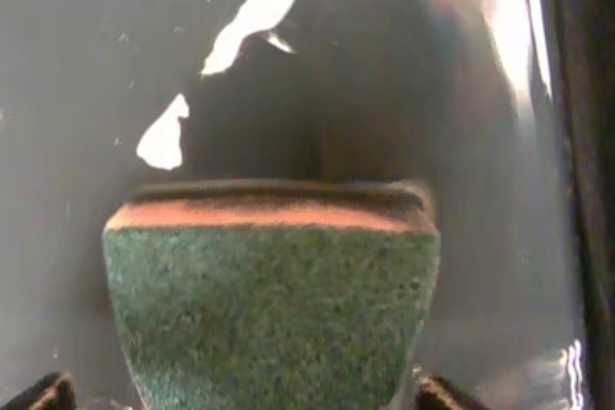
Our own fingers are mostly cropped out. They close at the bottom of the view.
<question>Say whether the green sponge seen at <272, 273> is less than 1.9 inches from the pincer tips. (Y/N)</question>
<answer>Y</answer>
